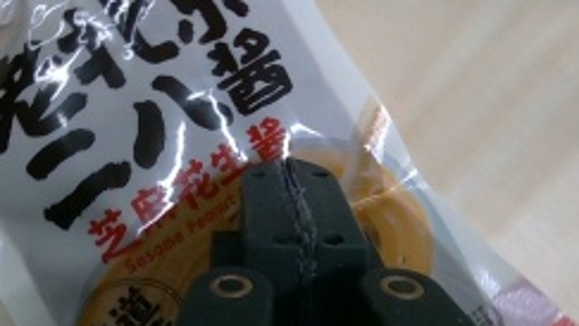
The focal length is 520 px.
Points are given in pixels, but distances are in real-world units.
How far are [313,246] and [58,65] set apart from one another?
5.5 centimetres

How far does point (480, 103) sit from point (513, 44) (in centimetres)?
2.1

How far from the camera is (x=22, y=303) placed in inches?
3.53

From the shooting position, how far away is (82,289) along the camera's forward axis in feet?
0.279

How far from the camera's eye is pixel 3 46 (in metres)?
0.093

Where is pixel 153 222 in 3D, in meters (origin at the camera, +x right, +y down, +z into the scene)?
(-0.024, 0.010, 0.088)

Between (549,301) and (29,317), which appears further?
(549,301)

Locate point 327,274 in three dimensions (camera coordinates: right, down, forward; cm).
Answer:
(0.5, 1.6, 7.6)

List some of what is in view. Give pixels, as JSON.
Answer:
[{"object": "pouch", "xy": [139, 89]}]

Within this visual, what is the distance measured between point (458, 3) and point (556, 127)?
41 mm

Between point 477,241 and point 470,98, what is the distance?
0.120 feet

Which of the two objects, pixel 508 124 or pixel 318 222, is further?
pixel 508 124

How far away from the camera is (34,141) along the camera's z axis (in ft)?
0.282

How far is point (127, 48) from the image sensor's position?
0.304 feet

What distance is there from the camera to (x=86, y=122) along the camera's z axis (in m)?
0.087

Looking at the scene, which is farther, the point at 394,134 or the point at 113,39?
the point at 394,134

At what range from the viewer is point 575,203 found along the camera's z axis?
0.135 meters

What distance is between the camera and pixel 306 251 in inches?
2.96
